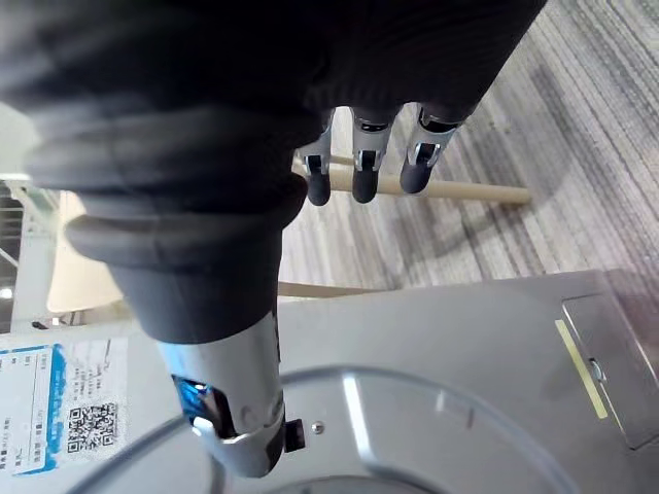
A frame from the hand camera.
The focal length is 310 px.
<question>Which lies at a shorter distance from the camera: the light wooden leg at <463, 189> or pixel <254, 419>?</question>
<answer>Pixel <254, 419>.</answer>
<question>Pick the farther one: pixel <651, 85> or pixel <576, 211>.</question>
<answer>Pixel <576, 211>.</answer>
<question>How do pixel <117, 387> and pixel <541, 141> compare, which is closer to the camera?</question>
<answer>Pixel <117, 387>.</answer>
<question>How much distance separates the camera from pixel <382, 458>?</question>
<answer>Roughly 8 inches.</answer>
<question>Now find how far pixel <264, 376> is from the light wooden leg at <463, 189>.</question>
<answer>Roughly 17 inches.</answer>
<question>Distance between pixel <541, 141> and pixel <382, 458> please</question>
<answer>Roughly 19 inches.</answer>
